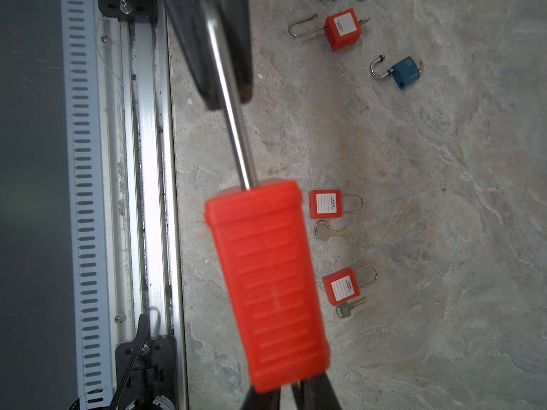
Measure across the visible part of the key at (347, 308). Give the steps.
True span ≈ 5.2 cm
Edges: (337, 314), (366, 299)
Span in pixels = √((366 - 337)² + (314 - 299)²) = 33 px
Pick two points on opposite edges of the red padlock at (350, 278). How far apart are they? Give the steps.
True span ≈ 4.2 cm
Edges: (346, 268), (357, 295)
Span in pixels = √((357 - 346)² + (295 - 268)²) = 29 px
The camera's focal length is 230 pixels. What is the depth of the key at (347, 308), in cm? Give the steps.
Distance from the camera = focal length · true span / span in pixels = 230 · 5.2 / 33 = 36.2 cm
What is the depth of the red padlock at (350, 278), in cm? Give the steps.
Distance from the camera = focal length · true span / span in pixels = 230 · 4.2 / 29 = 33.3 cm
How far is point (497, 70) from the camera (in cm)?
42.3
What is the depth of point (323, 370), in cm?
6.6
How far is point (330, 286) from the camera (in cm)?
34.0
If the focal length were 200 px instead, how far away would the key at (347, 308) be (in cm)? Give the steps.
Distance from the camera = focal length · true span / span in pixels = 200 · 5.2 / 33 = 31.5 cm
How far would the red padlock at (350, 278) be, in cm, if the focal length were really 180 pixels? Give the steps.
Distance from the camera = focal length · true span / span in pixels = 180 · 4.2 / 29 = 26.1 cm
